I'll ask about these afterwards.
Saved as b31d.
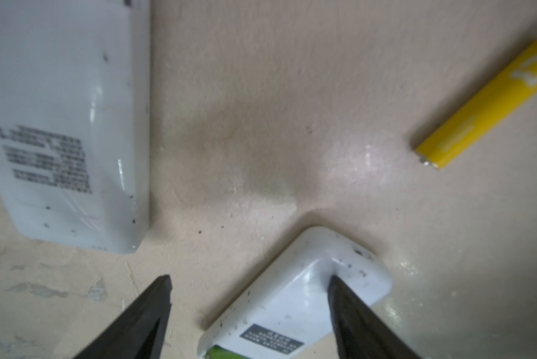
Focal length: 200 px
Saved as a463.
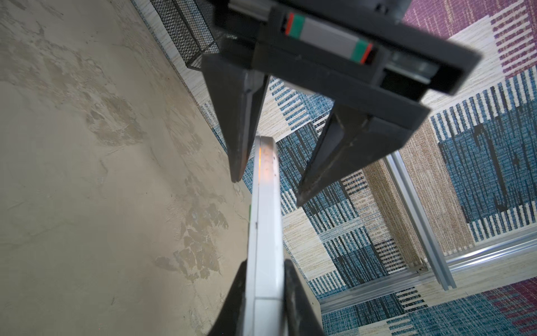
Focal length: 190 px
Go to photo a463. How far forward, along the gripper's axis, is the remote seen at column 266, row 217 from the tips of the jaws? 10 mm
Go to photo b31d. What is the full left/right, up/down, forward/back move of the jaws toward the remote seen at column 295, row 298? Right: 25 mm, down: 9 mm, forward: 2 mm
